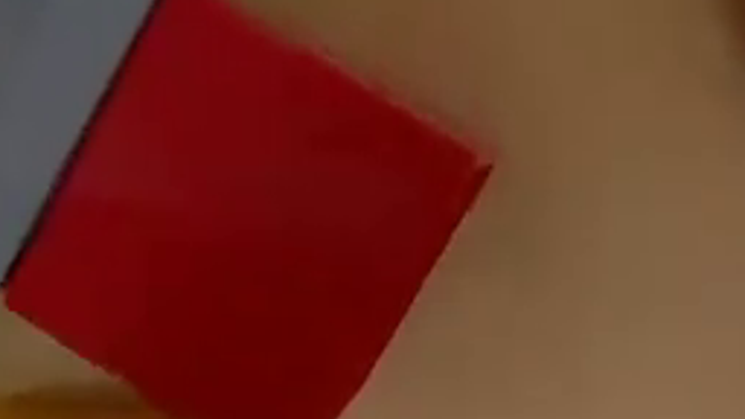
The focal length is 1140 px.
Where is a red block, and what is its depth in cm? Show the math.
Position in the image: (248, 219)
Edge pixels: (140, 391), (335, 67)
Apparent span = √((335 - 140)² + (391 - 67)²) = 378 px
Real span ≈ 3.3 cm
Distance = focal length · real span / apparent span = 1140 · 3.3 / 378 = 10.0 cm
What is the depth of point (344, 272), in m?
0.096
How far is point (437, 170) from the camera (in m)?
0.094
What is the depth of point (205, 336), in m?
0.098
